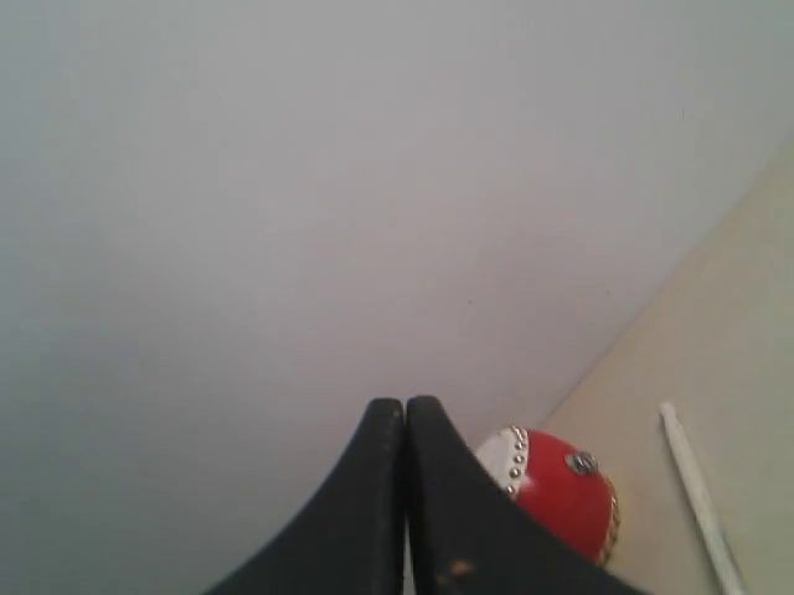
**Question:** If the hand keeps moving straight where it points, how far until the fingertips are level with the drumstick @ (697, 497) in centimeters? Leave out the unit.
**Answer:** 23.3

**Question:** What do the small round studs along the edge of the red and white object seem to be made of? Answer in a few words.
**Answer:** Shiny metal, it seems

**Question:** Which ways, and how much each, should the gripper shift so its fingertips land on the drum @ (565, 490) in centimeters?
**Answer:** right 13.9, down 26.2, forward 30.1

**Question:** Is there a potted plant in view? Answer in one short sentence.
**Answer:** No, there is no potted plant in view.

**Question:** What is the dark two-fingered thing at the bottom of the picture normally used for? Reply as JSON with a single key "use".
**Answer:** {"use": "gripping and picking up objects"}

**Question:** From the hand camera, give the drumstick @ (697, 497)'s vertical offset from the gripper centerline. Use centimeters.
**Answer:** down 21.1

